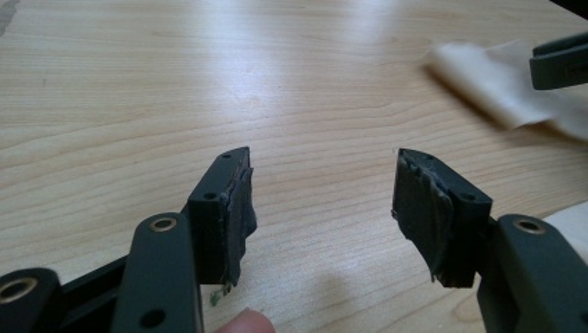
the folded sock at (484, 77) behind the spot at (164, 174) (depth): 10.0 centimetres
the spot at (358, 111) camera depth: 19.7 centimetres
the spot at (319, 110) observed depth: 19.0 centimetres
farthest of the spot at (13, 135) and the spot at (113, 100): the spot at (113, 100)
distance from camera to the spot at (452, 63): 24.6 centimetres
the spot at (13, 135) to the folded sock at (484, 77) straight line: 30.2 centimetres
